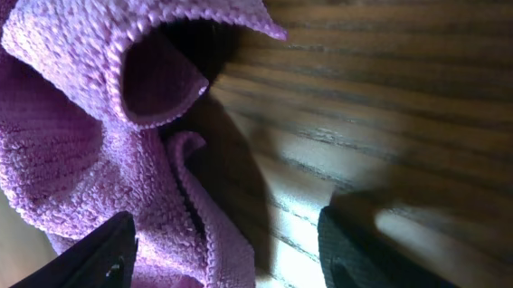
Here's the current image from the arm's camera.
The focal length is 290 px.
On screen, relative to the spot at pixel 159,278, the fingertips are higher.
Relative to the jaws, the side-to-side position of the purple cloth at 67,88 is 4.6 centimetres to the left.
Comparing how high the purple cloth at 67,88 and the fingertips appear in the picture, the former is higher.
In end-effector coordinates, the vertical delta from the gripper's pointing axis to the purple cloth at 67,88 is 4.4 centimetres up.
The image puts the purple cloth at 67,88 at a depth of 8.7 centimetres.
